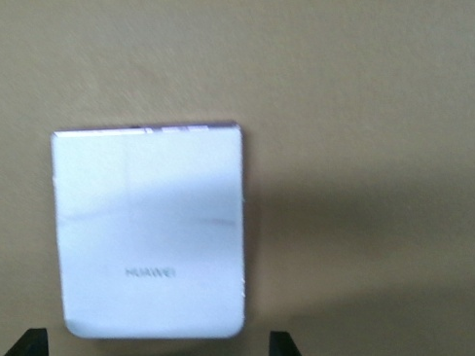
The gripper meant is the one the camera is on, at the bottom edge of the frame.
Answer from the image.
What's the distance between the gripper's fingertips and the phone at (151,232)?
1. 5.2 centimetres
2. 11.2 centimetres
1. 5.2 centimetres
